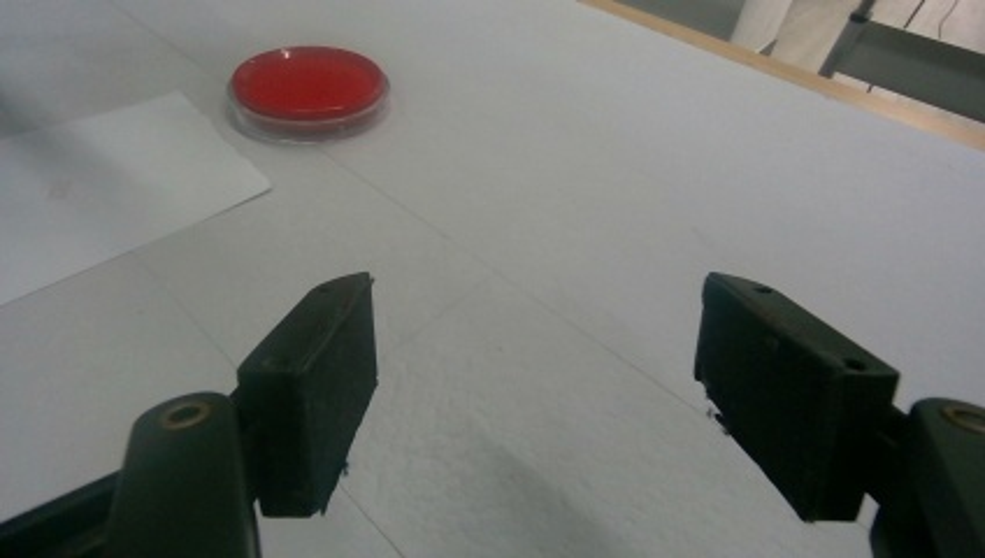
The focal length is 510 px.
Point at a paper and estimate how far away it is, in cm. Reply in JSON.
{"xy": [117, 177], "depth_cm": 21.3}
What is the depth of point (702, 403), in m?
0.165
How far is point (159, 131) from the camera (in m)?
0.239
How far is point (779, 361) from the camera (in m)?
0.074
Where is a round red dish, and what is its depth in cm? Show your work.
Location: (305, 89)
Edge pixels: (231, 93), (386, 93)
Apparent span = 386 - 231 = 155 px
True span ≈ 7.5 cm
Depth = focal length × true span / apparent span = 510 × 7.5 / 155 = 24.7 cm
